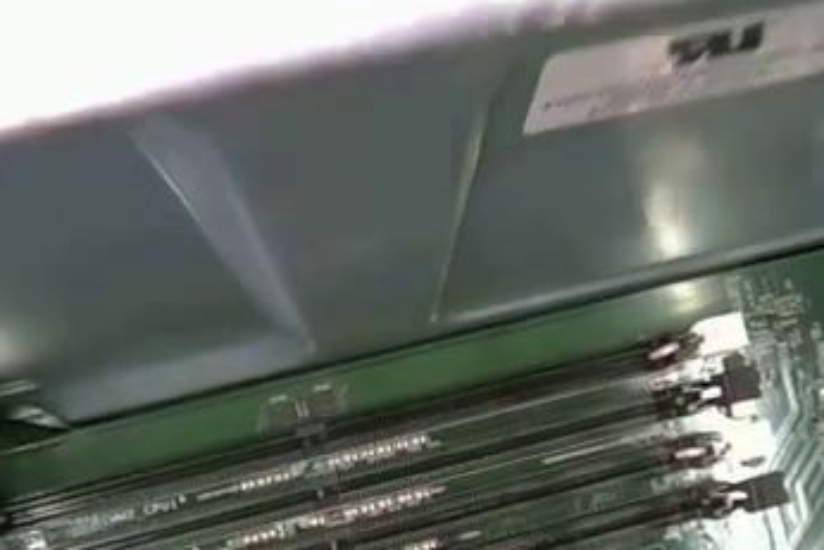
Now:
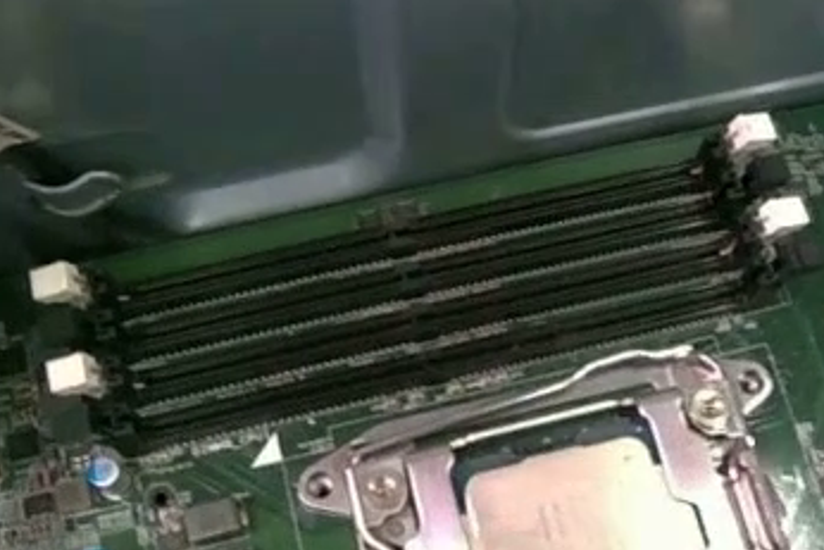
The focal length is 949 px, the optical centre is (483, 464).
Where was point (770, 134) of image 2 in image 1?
[741, 339]
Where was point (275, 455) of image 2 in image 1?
out of view
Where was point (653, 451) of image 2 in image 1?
out of view
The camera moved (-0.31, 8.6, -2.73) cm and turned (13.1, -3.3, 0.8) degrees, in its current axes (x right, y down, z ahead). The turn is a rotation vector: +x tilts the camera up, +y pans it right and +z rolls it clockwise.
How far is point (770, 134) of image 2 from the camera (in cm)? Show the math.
Same point in image 1: (741, 339)
Lens distortion: small
Without the rotation = (741, 339) rotated by (-13.1, 3.3, -0.8) degrees = (799, 553)
Disparity in y = 553 - 134 = 419 px
Pixels from centre = 553 - 464 = 89 px
Depth = (focal length · move down - pixels from centre · move ahead) / disparity = (949 · 8.6 - 89 · (-2.73)) / 419 = (8161.4 - (-242.97)) / 419 = 8404.37 / 419 = 20.1 cm
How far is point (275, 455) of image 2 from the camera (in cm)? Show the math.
Same point in image 1: out of view, so can't triangulate
Depth by eye ≈ 19.6 cm
